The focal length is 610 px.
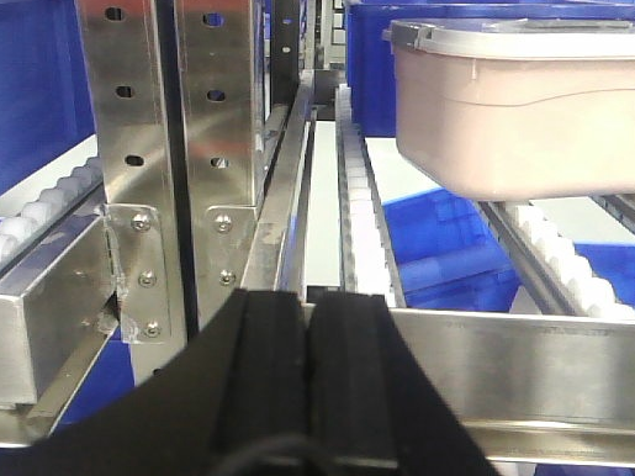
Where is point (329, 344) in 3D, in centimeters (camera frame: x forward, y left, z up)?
(9.3, -0.2, -1.6)

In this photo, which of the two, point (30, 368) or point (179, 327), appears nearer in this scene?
point (30, 368)

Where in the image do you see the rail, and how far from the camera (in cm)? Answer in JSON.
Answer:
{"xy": [530, 364], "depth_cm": 34.5}

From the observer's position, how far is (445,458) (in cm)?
7.2

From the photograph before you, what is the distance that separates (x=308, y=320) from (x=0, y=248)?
0.364 metres

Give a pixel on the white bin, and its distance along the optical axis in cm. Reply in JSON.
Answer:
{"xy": [544, 106], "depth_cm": 52.5}

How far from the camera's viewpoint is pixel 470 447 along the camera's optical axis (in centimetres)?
7.6

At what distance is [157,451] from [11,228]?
0.408 metres

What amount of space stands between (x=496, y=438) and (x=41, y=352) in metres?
0.264

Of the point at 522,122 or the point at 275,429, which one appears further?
the point at 522,122

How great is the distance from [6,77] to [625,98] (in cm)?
52.7

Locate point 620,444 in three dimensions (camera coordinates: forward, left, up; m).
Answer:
(0.369, -0.173, -0.118)

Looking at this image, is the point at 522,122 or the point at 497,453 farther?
the point at 522,122

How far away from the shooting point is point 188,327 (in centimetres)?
46.6

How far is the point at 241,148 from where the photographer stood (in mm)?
389

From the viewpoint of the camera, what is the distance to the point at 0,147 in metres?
0.492

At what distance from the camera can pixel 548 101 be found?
1.721 ft

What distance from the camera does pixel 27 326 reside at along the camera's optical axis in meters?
0.331

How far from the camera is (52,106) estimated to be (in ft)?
1.891
